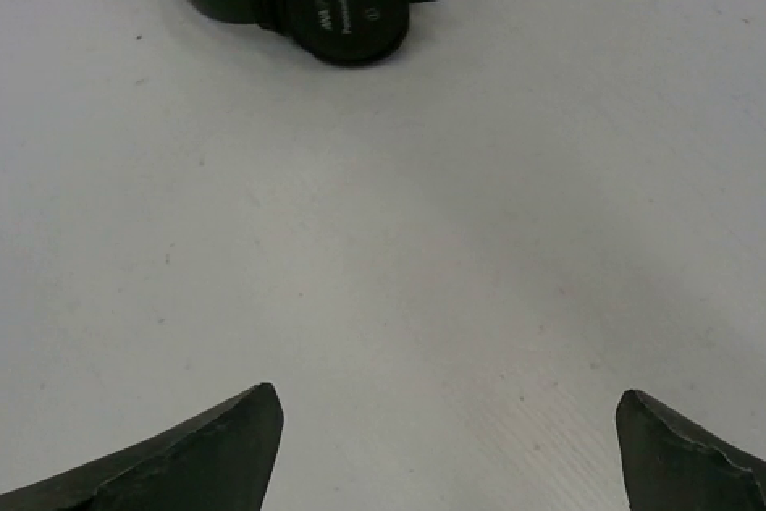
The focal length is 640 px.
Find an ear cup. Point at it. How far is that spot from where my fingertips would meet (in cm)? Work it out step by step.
Where the fingertips would meet: at (447, 405), depth ≈ 14.9 cm
Ear cup: at (346, 10), depth ≈ 32.6 cm
Forward = object depth − fingertip depth = 32.6 − 14.9 = 17.7 cm
Right of the fingertips ≈ -6.0 cm
Down from the fingertips ≈ -18.5 cm
Total distance = √(forward² + right² + down²) = √(17.7² + (-6.0)² + (-18.5)²) = 26.3 cm
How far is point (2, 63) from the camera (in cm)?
36.5
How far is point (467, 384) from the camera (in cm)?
30.9
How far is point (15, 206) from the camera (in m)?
0.34
